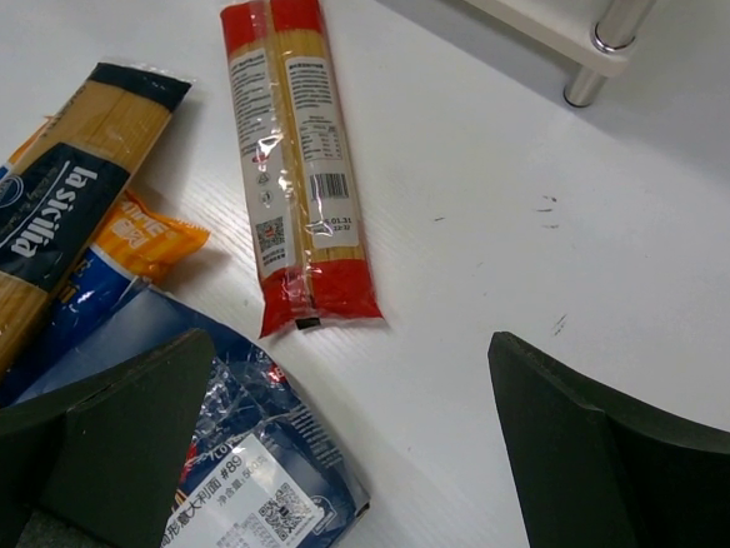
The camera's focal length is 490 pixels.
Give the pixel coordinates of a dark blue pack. x=244, y=483
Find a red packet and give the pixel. x=294, y=157
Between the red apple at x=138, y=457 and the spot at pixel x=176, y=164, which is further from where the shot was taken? I don't see a red apple.
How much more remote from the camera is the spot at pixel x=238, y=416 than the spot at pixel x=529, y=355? The range offset of the spot at pixel x=238, y=416 beyond the spot at pixel x=529, y=355 is 178 mm.
